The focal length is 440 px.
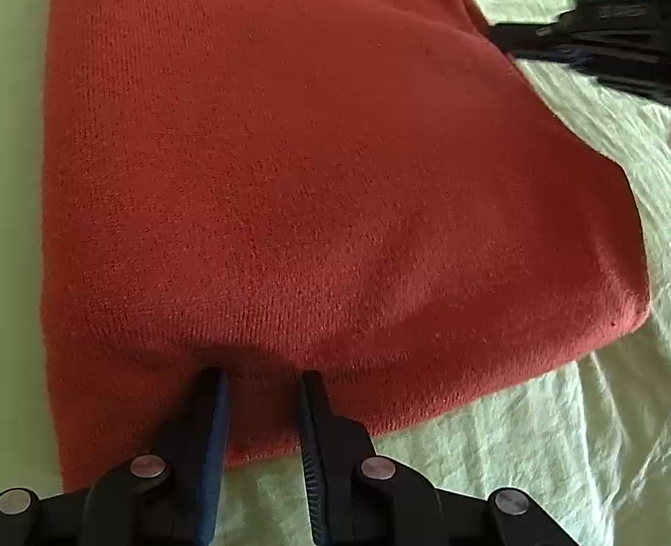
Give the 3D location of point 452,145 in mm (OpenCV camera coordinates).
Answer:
(45, -47, 158)

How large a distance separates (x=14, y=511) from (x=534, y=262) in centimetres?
17.3

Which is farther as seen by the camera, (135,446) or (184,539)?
(135,446)

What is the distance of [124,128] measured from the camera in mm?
104

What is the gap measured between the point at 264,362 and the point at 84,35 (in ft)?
0.367

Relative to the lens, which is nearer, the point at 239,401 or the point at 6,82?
the point at 239,401

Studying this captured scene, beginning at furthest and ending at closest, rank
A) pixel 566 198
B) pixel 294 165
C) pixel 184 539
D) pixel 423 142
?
pixel 566 198 → pixel 423 142 → pixel 294 165 → pixel 184 539

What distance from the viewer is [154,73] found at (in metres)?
0.112

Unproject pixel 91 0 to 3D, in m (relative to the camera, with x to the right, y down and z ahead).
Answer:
(-0.076, -0.091, 0.110)

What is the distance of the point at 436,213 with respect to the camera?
0.143m

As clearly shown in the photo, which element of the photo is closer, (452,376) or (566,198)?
(452,376)

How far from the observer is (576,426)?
18.0cm

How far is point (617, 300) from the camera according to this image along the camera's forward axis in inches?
6.70

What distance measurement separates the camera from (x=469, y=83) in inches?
7.13

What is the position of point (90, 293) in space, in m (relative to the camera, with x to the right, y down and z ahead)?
(-0.056, 0.005, 0.090)

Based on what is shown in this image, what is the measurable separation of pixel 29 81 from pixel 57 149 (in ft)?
0.258

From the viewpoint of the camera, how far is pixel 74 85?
0.333ft

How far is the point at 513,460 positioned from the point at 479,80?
0.164 metres

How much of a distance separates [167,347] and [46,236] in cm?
4.3

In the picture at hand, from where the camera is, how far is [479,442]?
0.154 metres

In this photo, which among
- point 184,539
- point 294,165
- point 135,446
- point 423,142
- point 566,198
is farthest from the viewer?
point 566,198

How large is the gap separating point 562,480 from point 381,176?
15.1cm

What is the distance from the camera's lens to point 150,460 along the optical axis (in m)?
0.072
